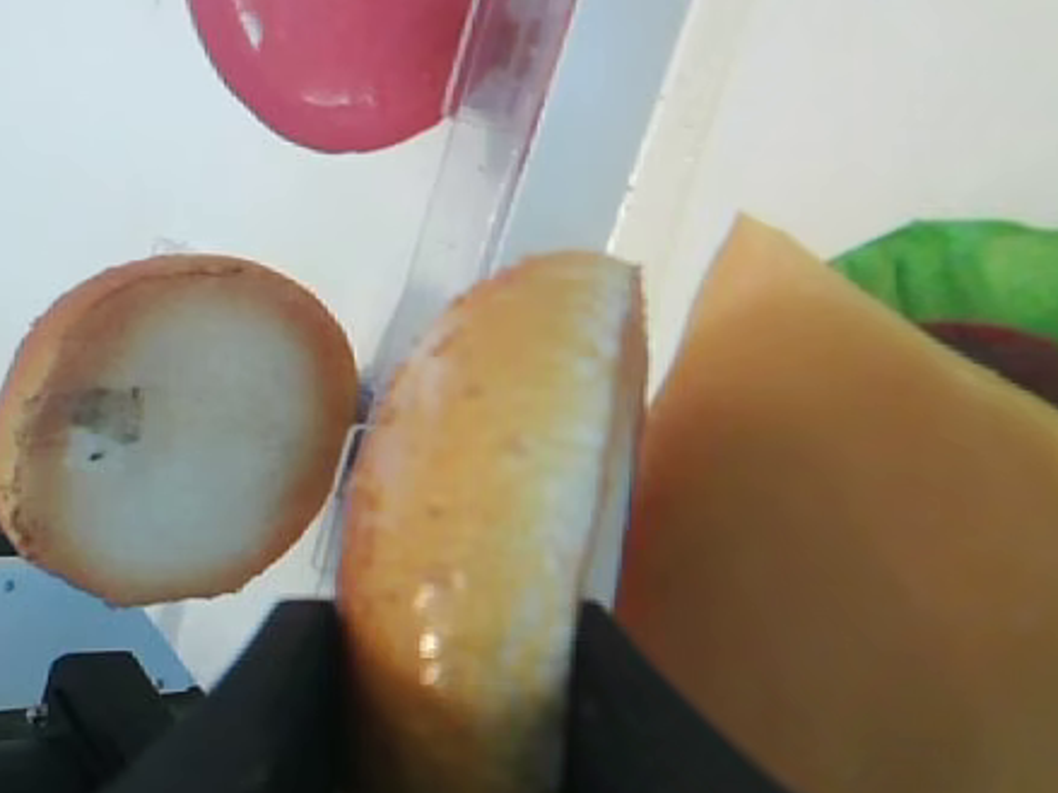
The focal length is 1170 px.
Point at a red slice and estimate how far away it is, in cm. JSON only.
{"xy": [348, 3], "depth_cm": 26.5}
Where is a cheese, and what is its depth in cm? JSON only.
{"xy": [892, 644], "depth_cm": 15.3}
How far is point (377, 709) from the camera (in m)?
0.111
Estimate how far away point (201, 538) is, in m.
0.306
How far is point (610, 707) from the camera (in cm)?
9.4
